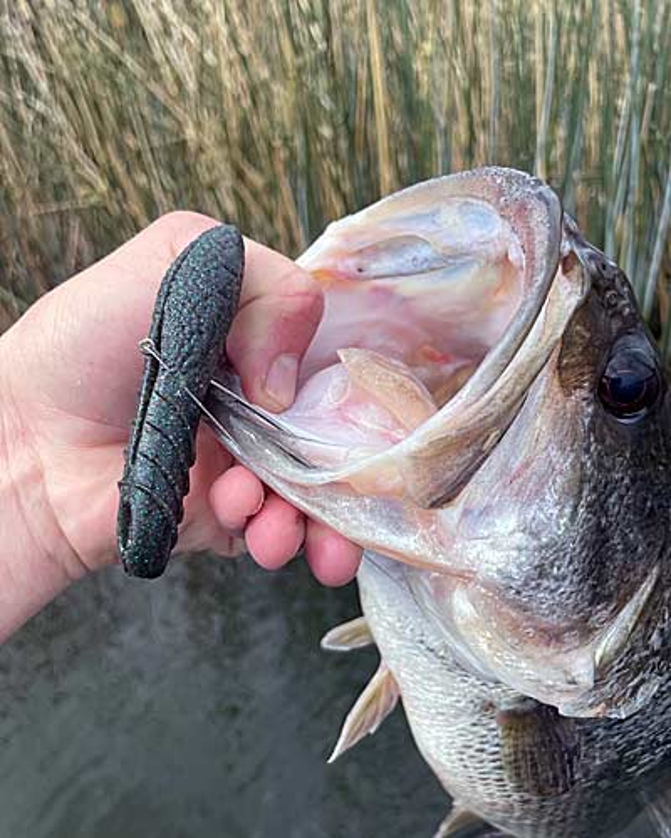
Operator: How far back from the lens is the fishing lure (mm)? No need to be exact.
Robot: 463 millimetres.
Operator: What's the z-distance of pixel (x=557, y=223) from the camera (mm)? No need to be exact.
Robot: 458 millimetres.
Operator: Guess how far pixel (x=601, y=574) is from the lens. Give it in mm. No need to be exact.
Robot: 499 millimetres.
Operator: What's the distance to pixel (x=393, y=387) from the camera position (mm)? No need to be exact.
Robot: 504 millimetres.
